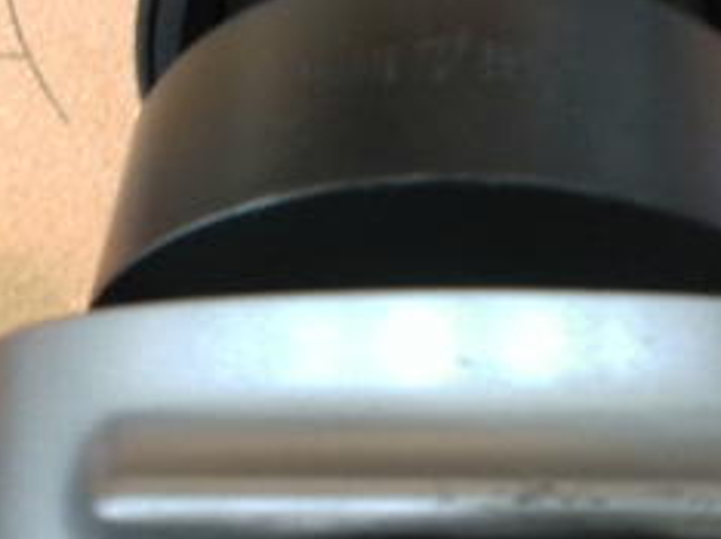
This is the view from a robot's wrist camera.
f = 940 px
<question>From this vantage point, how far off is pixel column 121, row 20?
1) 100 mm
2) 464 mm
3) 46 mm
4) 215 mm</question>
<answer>2) 464 mm</answer>
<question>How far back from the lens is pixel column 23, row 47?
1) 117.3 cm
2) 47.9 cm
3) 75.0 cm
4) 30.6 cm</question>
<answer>2) 47.9 cm</answer>
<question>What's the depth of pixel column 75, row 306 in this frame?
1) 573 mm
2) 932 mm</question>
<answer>1) 573 mm</answer>
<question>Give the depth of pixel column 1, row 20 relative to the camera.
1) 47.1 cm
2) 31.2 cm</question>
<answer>1) 47.1 cm</answer>
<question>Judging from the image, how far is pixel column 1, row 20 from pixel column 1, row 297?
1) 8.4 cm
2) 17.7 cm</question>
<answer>2) 17.7 cm</answer>
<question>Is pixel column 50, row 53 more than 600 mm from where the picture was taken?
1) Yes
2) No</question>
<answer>2) No</answer>
